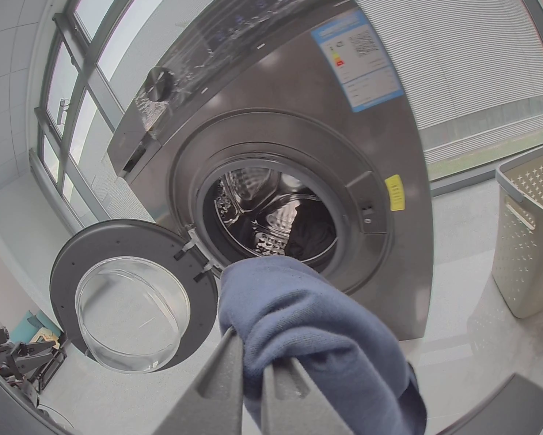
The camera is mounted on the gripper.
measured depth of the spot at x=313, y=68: 20 centimetres.
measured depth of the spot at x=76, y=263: 29 centimetres.
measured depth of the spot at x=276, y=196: 65 centimetres.
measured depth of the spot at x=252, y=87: 23 centimetres.
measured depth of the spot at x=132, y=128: 31 centimetres.
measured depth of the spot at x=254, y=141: 28 centimetres.
